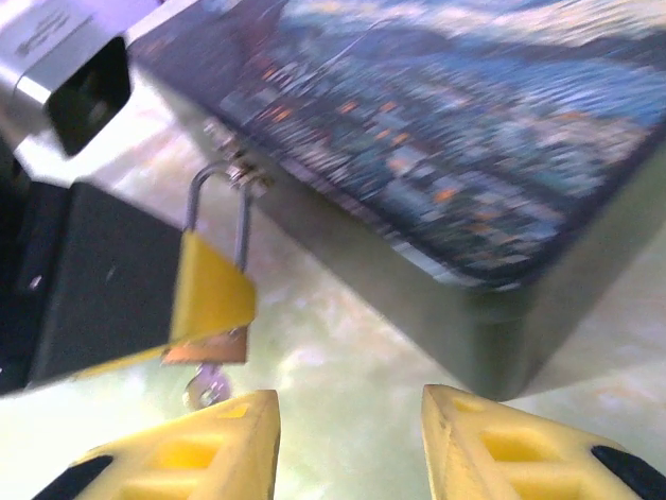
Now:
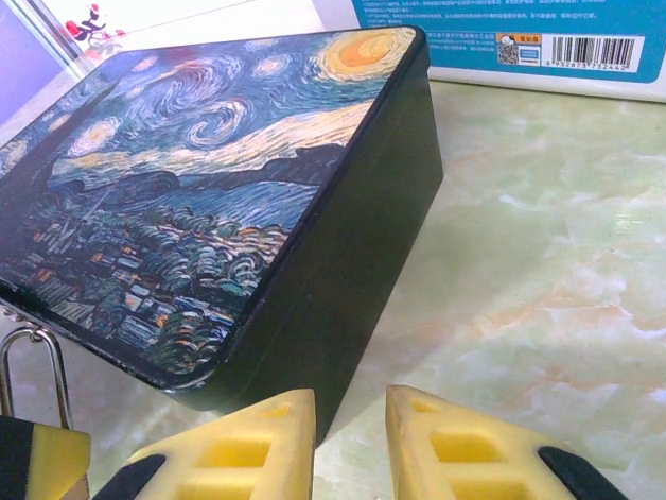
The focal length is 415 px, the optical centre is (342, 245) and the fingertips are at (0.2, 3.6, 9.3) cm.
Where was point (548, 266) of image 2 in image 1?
out of view
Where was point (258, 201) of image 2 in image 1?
[585, 82]
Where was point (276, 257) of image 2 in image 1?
[631, 155]
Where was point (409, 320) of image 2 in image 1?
[654, 288]
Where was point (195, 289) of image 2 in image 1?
[491, 171]
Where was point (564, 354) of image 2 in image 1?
out of view
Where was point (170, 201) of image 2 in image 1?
[444, 63]
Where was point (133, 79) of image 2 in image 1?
out of view
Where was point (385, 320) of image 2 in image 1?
[623, 282]
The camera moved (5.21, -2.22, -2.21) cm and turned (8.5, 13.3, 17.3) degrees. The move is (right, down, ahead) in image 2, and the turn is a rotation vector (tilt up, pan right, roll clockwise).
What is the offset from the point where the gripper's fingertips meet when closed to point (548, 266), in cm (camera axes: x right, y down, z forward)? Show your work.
Same point in image 1: out of view, so can't triangulate
Depth ≈ 18.6 cm
Right of the camera = (x - centre x) × depth / focal length = (548 - 342) × 18.6 / 415 = 9.2 cm
Down from the camera = (y - centre y) × depth / focal length = (266 - 245) × 18.6 / 415 = 0.9 cm
Offset = (right, down, depth) - fingertips = (9.2, 0.9, 18.6) - (0.2, 3.6, 9.3) = (9.0, -2.7, 9.3) cm
Would closing now pinch that exact spot? no
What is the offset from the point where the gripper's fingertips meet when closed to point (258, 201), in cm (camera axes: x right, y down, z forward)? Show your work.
Same point in image 1: (585, 82)
Lens distortion: small
Without the rotation = (585, 82) rotated by (-8.5, -13.3, -17.3) degrees = (421, 117)
Parallax in x = 421 - 258 = 163 px
Pixels from centre = 421 - 342 = 79 px
Depth = (focal length × move right - pixels from centre × move ahead) / parallax = (415 × 5.21 - 79 × (-2.21)) / 163 = (2162.15 - (-174.59)) / 163 = 2336.74 / 163 = 14.3 cm
Right of the camera = (x - centre x) × depth / focal length = (258 - 342) × 14.3 / 415 = -2.9 cm
Down from the camera = (y - centre y) × depth / focal length = (201 - 245) × 14.3 / 415 = -1.5 cm
Offset = (right, down, depth) - fingertips = (-2.9, -1.5, 14.3) - (0.2, 3.6, 9.3) = (-3.1, -5.1, 5.0) cm
Would closing now pinch that exact spot? no
